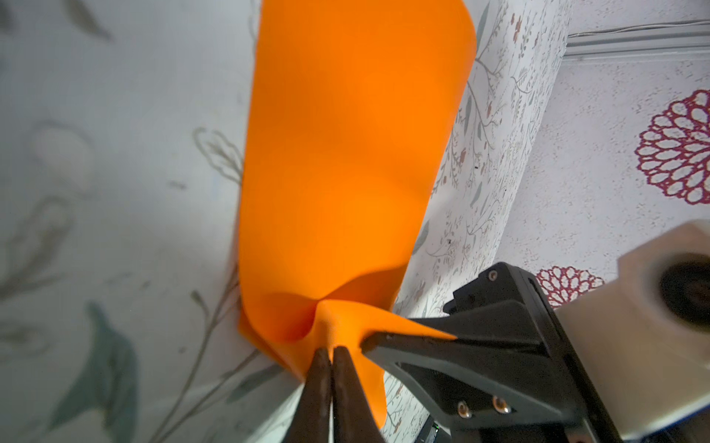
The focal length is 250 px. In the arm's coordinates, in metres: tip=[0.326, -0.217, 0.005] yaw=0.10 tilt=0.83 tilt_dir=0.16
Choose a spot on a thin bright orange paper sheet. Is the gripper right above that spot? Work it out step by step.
Thin bright orange paper sheet: pixel (363, 68)
Spot straight below the gripper: (324, 355)
Offset right in the image ≈ 0.016 m
Offset up in the image ≈ 0.092 m
Image right, in the arm's axes = (cos(yaw), sin(yaw)) = (cos(0.10), sin(0.10)) = (0.995, 0.100)
Image up, in the arm's axes = (-sin(yaw), cos(yaw)) = (-0.100, 0.995)
Move = offset right * image right + offset up * image up = 0.016 * (0.995, 0.100) + 0.092 * (-0.100, 0.995) = (0.007, 0.093) m
Target = tip + move = (0.326, -0.217) + (0.007, 0.093) = (0.333, -0.124) m
Distance to move = sqrt(0.007^2 + 0.093^2) = 0.093 m
Lined up (within 0.02 m)? 0.093 >= 0.02, so no
